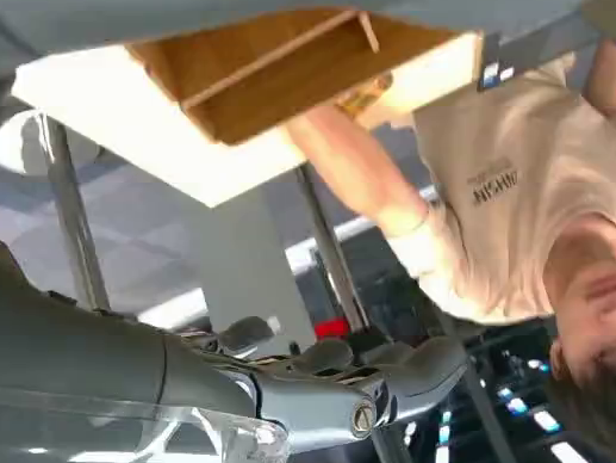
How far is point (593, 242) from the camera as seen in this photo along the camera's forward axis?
719 millimetres

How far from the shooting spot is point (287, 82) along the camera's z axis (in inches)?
10.72

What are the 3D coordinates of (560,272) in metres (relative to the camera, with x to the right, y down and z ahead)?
(0.360, 0.058, 0.721)

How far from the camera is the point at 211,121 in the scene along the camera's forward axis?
27.7cm

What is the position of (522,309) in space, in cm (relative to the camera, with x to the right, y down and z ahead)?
(32.7, 11.9, 77.5)

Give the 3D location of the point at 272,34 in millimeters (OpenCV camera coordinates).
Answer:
(-17, -94, 245)

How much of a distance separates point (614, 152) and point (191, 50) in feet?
2.465

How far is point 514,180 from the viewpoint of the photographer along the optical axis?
787 mm

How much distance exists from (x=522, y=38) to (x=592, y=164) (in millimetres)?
331

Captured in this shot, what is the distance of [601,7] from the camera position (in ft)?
1.000

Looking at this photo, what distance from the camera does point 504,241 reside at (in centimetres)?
77.7

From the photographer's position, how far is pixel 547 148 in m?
0.780

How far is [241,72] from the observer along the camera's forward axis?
0.247 m

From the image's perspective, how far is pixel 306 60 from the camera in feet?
0.888
